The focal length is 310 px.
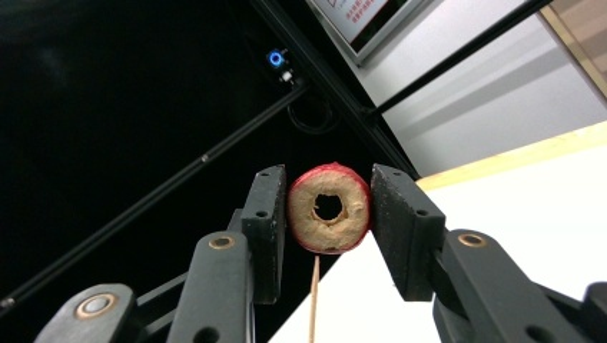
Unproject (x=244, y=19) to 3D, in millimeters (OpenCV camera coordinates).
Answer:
(-282, -728, 1485)

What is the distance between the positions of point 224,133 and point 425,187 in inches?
39.13

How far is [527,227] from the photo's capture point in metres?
0.297

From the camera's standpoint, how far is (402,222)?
0.076 meters

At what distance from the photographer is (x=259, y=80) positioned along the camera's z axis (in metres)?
1.486

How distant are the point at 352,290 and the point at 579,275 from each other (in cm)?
26.2

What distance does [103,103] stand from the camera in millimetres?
1169

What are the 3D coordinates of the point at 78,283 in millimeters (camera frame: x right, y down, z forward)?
(-756, 380, 1037)

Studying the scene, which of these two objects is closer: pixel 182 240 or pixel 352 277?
pixel 352 277

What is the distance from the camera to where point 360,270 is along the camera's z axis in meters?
0.467

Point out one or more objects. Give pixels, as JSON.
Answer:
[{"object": "strawberry slice", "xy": [328, 209]}]

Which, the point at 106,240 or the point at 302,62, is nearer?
the point at 106,240

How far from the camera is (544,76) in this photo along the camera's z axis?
4.086 feet

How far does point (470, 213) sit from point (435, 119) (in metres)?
1.386

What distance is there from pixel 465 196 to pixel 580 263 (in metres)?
0.203

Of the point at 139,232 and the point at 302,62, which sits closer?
the point at 139,232

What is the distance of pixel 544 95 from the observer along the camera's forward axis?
127.4 centimetres

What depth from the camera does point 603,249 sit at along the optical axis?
226 millimetres
